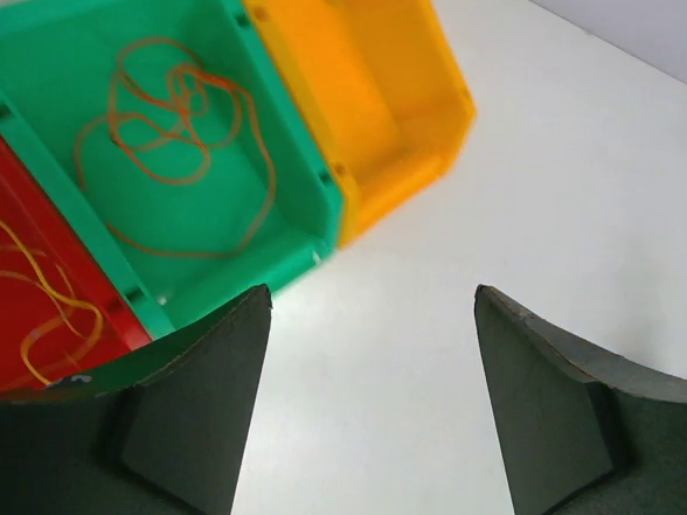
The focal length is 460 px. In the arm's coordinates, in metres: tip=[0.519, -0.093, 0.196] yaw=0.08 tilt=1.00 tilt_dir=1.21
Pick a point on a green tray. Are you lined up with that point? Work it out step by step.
Green tray: at (63, 39)
Spot straight below the gripper: (233, 264)
Gap right in the image ≈ -0.086 m
Gap up in the image ≈ 0.107 m
Image right, in the arm's axes = (cos(yaw), sin(yaw)) = (cos(0.08), sin(0.08)) = (0.997, 0.080)
Image up, in the arm's axes = (-sin(yaw), cos(yaw)) = (-0.080, 0.997)
Move = gap right × image right + gap up × image up = -0.086 × (0.997, 0.080) + 0.107 × (-0.080, 0.997) = (-0.094, 0.100) m
Goal = tip + move = (0.519, -0.093) + (-0.094, 0.100) = (0.425, 0.007) m
Length of the move = √((-0.094)² + 0.100²) = 0.137 m
Lined up (within 0.02 m)? 0.137 ≥ 0.02, so no
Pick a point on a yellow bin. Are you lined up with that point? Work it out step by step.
Yellow bin: at (346, 23)
Spot straight below the gripper: (233, 264)
Gap right in the image ≈ 0.086 m
Gap up in the image ≈ 0.173 m
Image right, in the arm's axes = (cos(yaw), sin(yaw)) = (cos(0.08), sin(0.08)) = (0.997, 0.080)
Image up, in the arm's axes = (-sin(yaw), cos(yaw)) = (-0.080, 0.997)
Move = gap right × image right + gap up × image up = 0.086 × (0.997, 0.080) + 0.173 × (-0.080, 0.997) = (0.072, 0.179) m
Goal = tip + move = (0.519, -0.093) + (0.072, 0.179) = (0.591, 0.086) m
Length of the move = √(0.072² + 0.179²) = 0.193 m
Lined up (within 0.02 m)? 0.193 ≥ 0.02, so no
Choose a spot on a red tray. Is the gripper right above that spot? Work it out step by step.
Red tray: at (29, 214)
Spot straight below the gripper: (233, 264)
Gap right in the image ≈ -0.097 m
Gap up in the image ≈ 0.028 m
Image right, in the arm's axes = (cos(yaw), sin(yaw)) = (cos(0.08), sin(0.08)) = (0.997, 0.080)
Image up, in the arm's axes = (-sin(yaw), cos(yaw)) = (-0.080, 0.997)
Move = gap right × image right + gap up × image up = -0.097 × (0.997, 0.080) + 0.028 × (-0.080, 0.997) = (-0.099, 0.020) m
Goal = tip + move = (0.519, -0.093) + (-0.099, 0.020) = (0.420, -0.073) m
Length of the move = √((-0.099)² + 0.020²) = 0.101 m
Lined up (within 0.02 m)? 0.101 ≥ 0.02, so no
